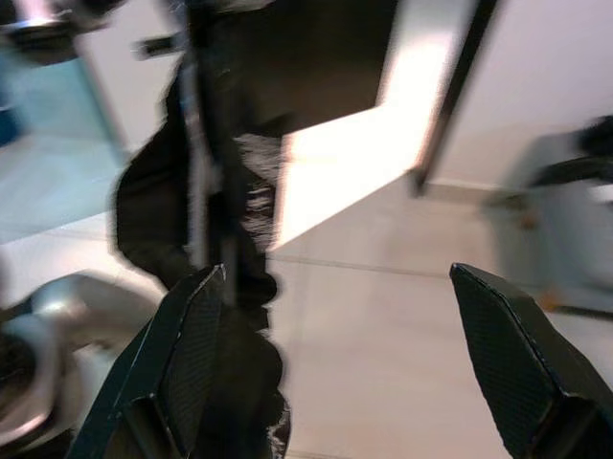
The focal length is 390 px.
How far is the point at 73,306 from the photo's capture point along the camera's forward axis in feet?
1.549

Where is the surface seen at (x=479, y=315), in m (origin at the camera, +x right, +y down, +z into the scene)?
(0.042, 0.023, 0.094)

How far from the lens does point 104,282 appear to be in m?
0.528

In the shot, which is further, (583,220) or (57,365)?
(583,220)

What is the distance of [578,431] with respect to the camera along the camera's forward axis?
0.218 ft

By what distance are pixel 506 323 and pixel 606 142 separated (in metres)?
1.127

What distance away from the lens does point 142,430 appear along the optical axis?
0.067m

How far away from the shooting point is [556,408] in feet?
0.221

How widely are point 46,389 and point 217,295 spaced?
364 mm

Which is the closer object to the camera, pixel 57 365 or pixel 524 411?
pixel 524 411

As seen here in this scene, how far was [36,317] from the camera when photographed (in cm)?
42.1

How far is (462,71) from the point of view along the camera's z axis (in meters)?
1.020

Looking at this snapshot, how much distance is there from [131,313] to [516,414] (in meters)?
0.544

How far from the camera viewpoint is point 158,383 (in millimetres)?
69

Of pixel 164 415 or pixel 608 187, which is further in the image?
pixel 608 187

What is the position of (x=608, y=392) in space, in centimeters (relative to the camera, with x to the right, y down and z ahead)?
(5.3, 3.0, 6.8)

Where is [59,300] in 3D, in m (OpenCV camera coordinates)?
(-0.296, 0.096, 0.467)

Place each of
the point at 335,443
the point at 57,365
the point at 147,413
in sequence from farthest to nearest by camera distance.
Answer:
1. the point at 335,443
2. the point at 57,365
3. the point at 147,413

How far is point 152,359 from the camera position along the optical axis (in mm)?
73

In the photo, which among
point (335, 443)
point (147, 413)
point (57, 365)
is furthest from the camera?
point (335, 443)

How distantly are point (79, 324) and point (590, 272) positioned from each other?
996 mm

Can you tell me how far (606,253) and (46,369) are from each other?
3.394ft
